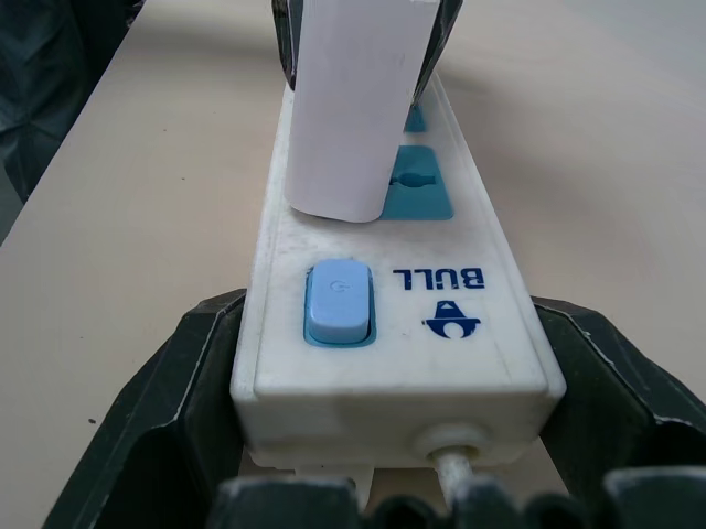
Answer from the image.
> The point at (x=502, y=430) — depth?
7.4 centimetres
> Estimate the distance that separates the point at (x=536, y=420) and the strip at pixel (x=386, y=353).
2.8 centimetres
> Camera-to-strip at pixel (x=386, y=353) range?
7.1 centimetres
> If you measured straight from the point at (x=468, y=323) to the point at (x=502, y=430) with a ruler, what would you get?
1.9 centimetres
